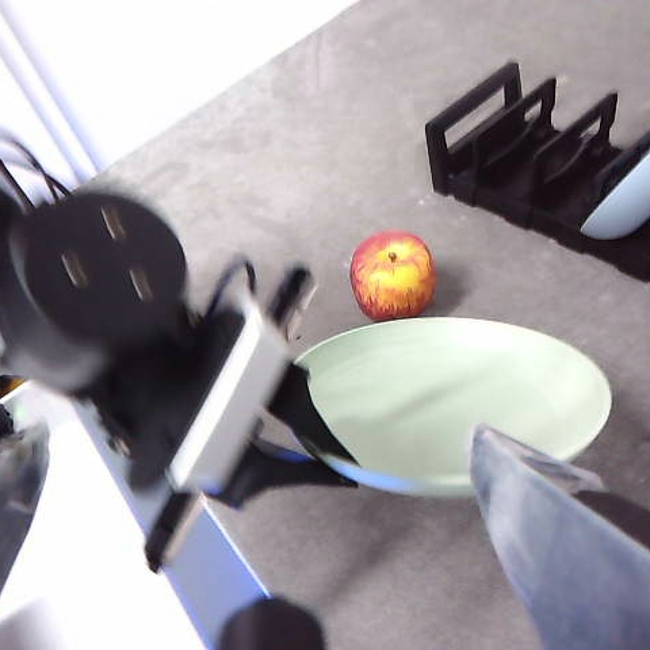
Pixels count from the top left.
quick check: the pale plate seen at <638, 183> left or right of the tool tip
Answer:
right
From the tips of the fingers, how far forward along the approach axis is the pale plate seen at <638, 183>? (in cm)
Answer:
27.9
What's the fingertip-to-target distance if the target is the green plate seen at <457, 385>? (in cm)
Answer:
27.5
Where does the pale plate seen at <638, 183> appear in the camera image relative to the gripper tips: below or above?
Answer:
above
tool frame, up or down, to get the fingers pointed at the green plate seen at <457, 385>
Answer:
down
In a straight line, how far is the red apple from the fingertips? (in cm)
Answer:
37.5
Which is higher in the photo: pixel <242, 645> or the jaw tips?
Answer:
the jaw tips
